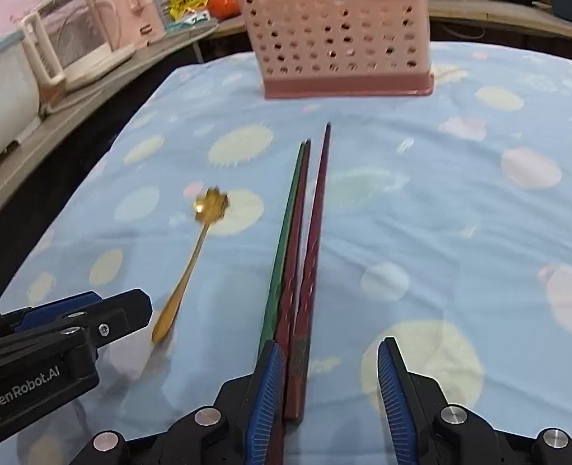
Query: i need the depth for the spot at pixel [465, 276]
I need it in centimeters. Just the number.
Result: 15.9
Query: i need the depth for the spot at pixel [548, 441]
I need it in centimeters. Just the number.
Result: 5.1
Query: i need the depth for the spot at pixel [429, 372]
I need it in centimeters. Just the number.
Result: 13.2
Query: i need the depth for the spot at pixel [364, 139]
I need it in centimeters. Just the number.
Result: 26.6
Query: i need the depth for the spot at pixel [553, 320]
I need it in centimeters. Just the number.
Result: 12.6
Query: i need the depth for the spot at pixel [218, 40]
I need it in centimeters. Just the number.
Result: 80.9
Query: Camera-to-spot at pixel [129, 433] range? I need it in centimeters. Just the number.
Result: 14.5
